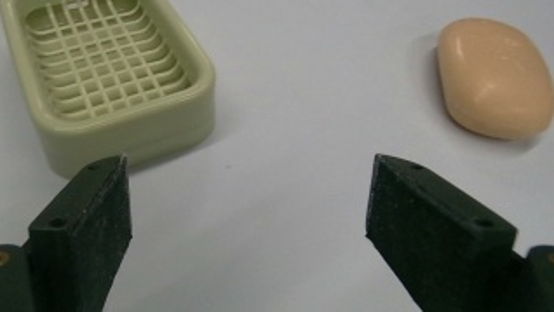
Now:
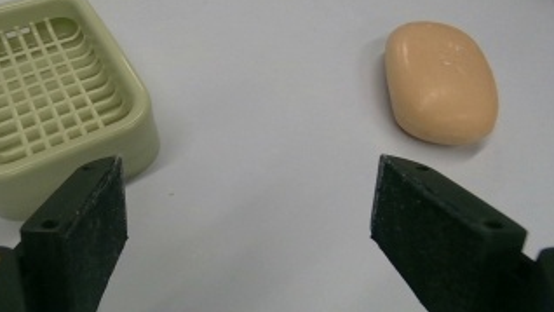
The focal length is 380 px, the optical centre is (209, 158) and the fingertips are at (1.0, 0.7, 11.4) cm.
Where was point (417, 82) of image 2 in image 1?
[472, 75]
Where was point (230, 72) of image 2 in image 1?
[283, 57]
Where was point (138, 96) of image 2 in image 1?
[202, 69]
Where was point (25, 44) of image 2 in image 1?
[85, 15]
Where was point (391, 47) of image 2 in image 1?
[444, 42]
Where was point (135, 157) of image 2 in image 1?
[195, 127]
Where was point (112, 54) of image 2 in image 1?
[175, 29]
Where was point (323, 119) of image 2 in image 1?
[375, 107]
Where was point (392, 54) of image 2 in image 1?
[446, 48]
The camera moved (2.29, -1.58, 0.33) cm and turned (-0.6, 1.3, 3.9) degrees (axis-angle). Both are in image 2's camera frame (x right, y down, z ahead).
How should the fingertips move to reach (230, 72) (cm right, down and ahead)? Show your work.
Match in image 1: (283, 57)
Lens distortion: small
Without the rotation = (283, 57) rotated by (0.6, -1.3, -3.9) degrees = (267, 49)
Parallax in x = 267 - 230 = 37 px
Pixels from centre = 267 - 209 = 58 px
Depth = (focal length * move right - pixels from centre * move ahead) / parallax = (380 * 2.29 - 58 * 0.33) / 37 = (870.2 - 19.14) / 37 = 851.06 / 37 = 23.0 cm
Right of the camera = (x - centre x) * depth / focal length = (230 - 209) * 23.0 / 380 = 1.3 cm
Down from the camera = (y - centre y) * depth / focal length = (72 - 158) * 23.0 / 380 = -5.2 cm
From the fingertips = (right, down, depth) - fingertips = (1.3, -5.2, 23.0) - (1.0, 0.7, 11.4) = (0.3, -5.9, 11.6) cm
Between the fingers? no
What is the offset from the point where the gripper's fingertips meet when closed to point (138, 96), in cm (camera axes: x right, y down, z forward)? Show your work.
Match in image 1: (202, 69)
Lens distortion: small
Without the rotation = (202, 69) rotated by (0.6, -1.3, -3.9) degrees = (187, 66)
Parallax in x = 187 - 138 = 49 px
Pixels from centre = 187 - 209 = -22 px
Depth = (focal length * move right - pixels from centre * move ahead) / parallax = (380 * 2.29 - (-22) * 0.33) / 49 = (870.2 - (-7.26)) / 49 = 877.46 / 49 = 17.9 cm
Right of the camera = (x - centre x) * depth / focal length = (138 - 209) * 17.9 / 380 = -3.3 cm
Down from the camera = (y - centre y) * depth / focal length = (96 - 158) * 17.9 / 380 = -2.9 cm
From the fingertips = (right, down, depth) - fingertips = (-3.3, -2.9, 17.9) - (1.0, 0.7, 11.4) = (-4.3, -3.6, 6.5) cm
Between the fingers? no
